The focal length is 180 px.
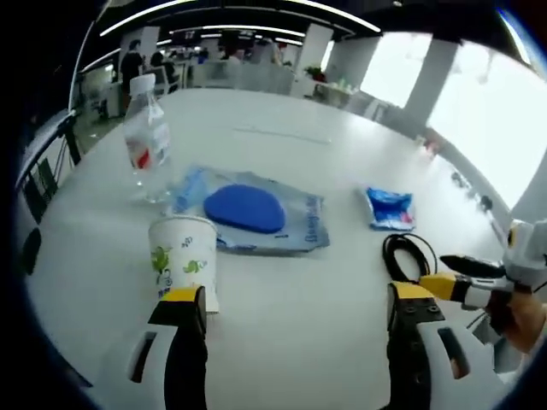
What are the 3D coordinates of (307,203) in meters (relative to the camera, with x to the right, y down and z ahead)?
(0.024, -0.010, 0.268)

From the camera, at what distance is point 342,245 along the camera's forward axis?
9.70 inches

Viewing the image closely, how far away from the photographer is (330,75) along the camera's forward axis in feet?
14.07

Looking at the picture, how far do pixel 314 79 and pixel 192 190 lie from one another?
3.51 metres

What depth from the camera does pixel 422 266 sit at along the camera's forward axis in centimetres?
24.0

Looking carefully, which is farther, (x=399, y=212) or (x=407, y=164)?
(x=407, y=164)

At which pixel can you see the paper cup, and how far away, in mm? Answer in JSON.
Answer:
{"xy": [184, 254], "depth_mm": 122}

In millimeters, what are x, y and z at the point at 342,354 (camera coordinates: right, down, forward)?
(54, 152, 141)

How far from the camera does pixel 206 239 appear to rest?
14.3 cm

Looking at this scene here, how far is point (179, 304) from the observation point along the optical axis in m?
0.08

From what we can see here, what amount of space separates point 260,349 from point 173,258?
115mm

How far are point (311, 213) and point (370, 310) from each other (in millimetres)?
153

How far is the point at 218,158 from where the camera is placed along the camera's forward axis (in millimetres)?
322

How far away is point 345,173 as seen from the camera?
0.39 meters

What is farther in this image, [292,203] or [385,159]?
[385,159]

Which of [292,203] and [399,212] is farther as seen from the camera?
[399,212]

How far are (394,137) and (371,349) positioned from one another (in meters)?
1.09

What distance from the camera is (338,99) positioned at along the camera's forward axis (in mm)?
2707
